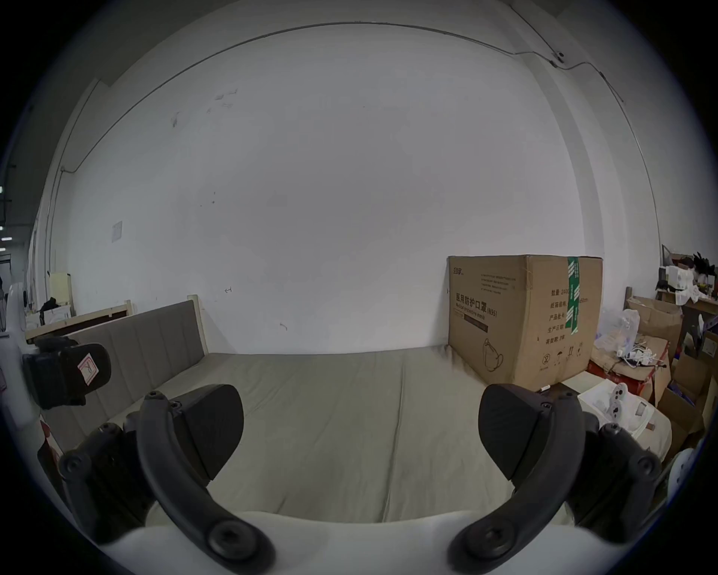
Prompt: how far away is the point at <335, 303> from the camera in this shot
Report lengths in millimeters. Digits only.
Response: 1113

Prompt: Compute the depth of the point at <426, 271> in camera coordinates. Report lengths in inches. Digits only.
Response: 43.4

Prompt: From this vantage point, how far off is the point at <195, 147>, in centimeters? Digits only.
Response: 97.3

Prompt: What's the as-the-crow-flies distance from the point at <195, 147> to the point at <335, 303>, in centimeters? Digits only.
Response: 148.5

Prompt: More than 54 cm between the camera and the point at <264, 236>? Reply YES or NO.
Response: YES

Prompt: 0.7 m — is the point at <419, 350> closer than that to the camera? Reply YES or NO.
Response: NO

